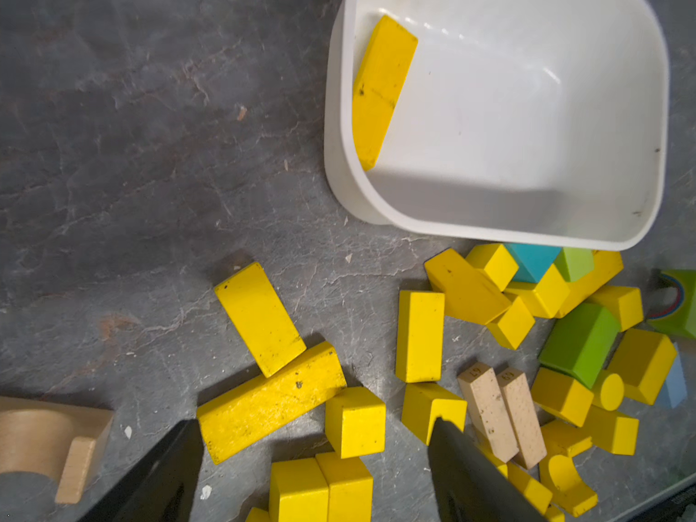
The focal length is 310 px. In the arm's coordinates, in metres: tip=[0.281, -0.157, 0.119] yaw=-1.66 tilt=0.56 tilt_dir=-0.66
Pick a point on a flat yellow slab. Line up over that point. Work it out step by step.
Flat yellow slab: at (259, 318)
Spot straight below the gripper: (260, 355)
Error right in the picture ~ -0.001 m
Error up in the picture ~ 0.021 m
Picture right, in the arm's axes = (cos(yaw), sin(yaw)) = (cos(-1.66), sin(-1.66)) = (-0.089, -0.996)
Picture up, in the arm's axes = (-sin(yaw), cos(yaw)) = (0.996, -0.089)
Move = error right * picture right + error up * picture up = -0.001 * (-0.089, -0.996) + 0.021 * (0.996, -0.089) = (0.021, -0.001) m
Target = tip + move = (0.281, -0.157) + (0.021, -0.001) = (0.302, -0.158) m
Distance to move = sqrt(0.021**2 + (-0.001)**2) = 0.021 m
Lined up to begin with (within 0.02 m)? 0.021 >= 0.02, so no
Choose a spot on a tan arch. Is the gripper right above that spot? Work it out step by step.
Tan arch: at (17, 444)
Spot straight below the gripper: (260, 355)
Error right in the picture ~ -0.119 m
Error up in the picture ~ -0.031 m
Picture right, in the arm's axes = (cos(yaw), sin(yaw)) = (cos(-1.66), sin(-1.66)) = (-0.089, -0.996)
Picture up, in the arm's axes = (-sin(yaw), cos(yaw)) = (0.996, -0.089)
Move = error right * picture right + error up * picture up = -0.119 * (-0.089, -0.996) + (-0.031) * (0.996, -0.089) = (-0.020, 0.121) m
Target = tip + move = (0.281, -0.157) + (-0.020, 0.121) = (0.261, -0.036) m
Distance to move = sqrt((-0.020)**2 + 0.121**2) = 0.123 m
Lined up (within 0.02 m)? 0.123 >= 0.02, so no
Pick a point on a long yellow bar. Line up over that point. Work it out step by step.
Long yellow bar: at (272, 400)
Spot straight below the gripper: (260, 355)
Error right in the picture ~ 0.007 m
Error up in the picture ~ -0.027 m
Picture right, in the arm's axes = (cos(yaw), sin(yaw)) = (cos(-1.66), sin(-1.66)) = (-0.089, -0.996)
Picture up, in the arm's axes = (-sin(yaw), cos(yaw)) = (0.996, -0.089)
Move = error right * picture right + error up * picture up = 0.007 * (-0.089, -0.996) + (-0.027) * (0.996, -0.089) = (-0.028, -0.005) m
Target = tip + move = (0.281, -0.157) + (-0.028, -0.005) = (0.253, -0.162) m
Distance to move = sqrt((-0.028)**2 + (-0.005)**2) = 0.028 m
Lined up to begin with (within 0.02 m)? 0.028 >= 0.02, so no
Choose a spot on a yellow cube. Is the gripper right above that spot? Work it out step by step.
Yellow cube: at (355, 421)
Spot straight below the gripper: (260, 355)
Error right in the picture ~ 0.056 m
Error up in the picture ~ -0.039 m
Picture right, in the arm's axes = (cos(yaw), sin(yaw)) = (cos(-1.66), sin(-1.66)) = (-0.089, -0.996)
Picture up, in the arm's axes = (-sin(yaw), cos(yaw)) = (0.996, -0.089)
Move = error right * picture right + error up * picture up = 0.056 * (-0.089, -0.996) + (-0.039) * (0.996, -0.089) = (-0.044, -0.052) m
Target = tip + move = (0.281, -0.157) + (-0.044, -0.052) = (0.237, -0.209) m
Distance to move = sqrt((-0.044)**2 + (-0.052)**2) = 0.068 m
Lined up (within 0.02 m)? 0.068 >= 0.02, so no
